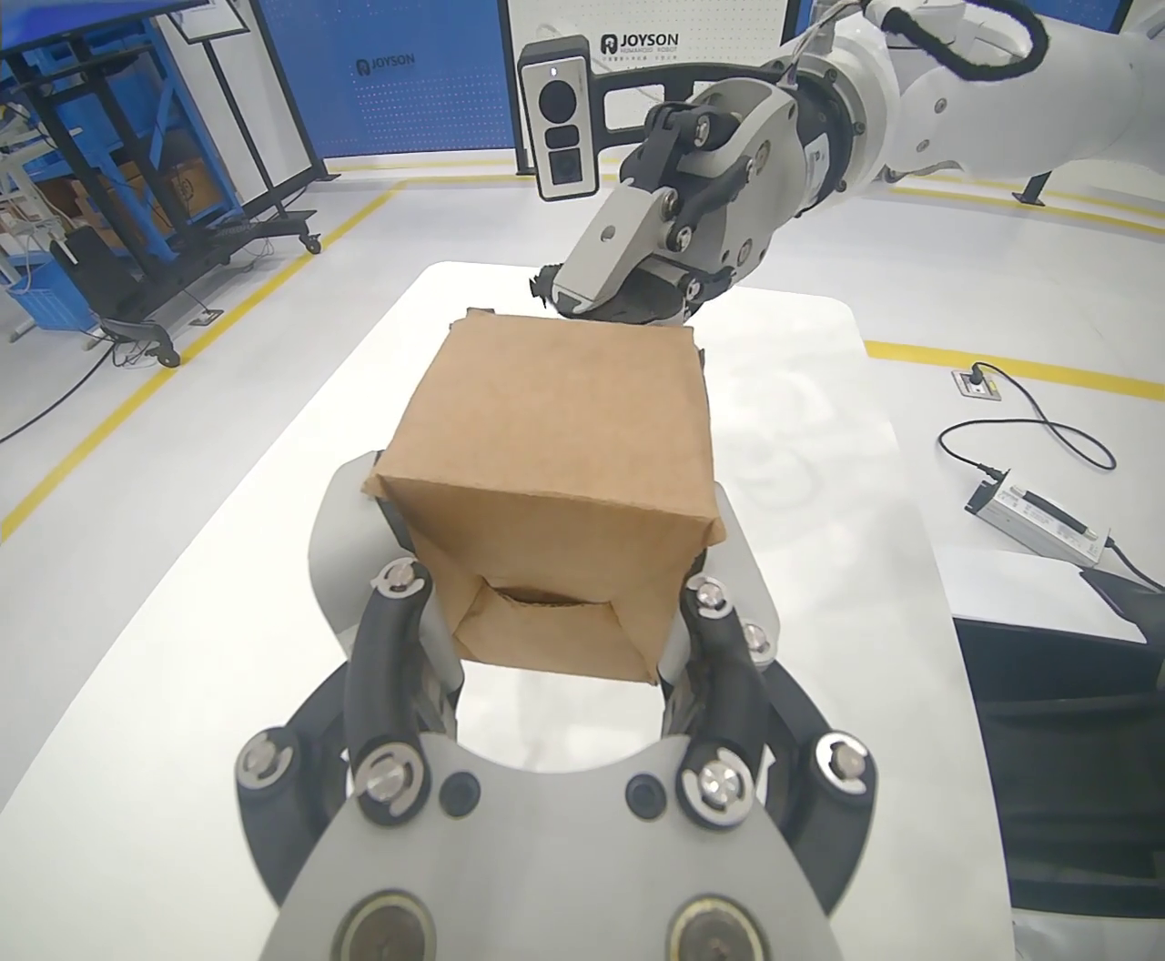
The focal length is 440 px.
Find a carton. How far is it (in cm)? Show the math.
Location: (556, 472)
Edge pixels: (366, 479), (719, 510)
Apparent span = √((719 − 366)² + (510 − 479)²) = 354 px
Physical span ≈ 7.9 cm
Distance from the camera = focal length × physical span / apparent span = 440 × 7.9 / 354 = 9.8 cm
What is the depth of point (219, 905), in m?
0.201
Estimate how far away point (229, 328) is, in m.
1.795
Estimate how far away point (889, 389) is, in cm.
131.4
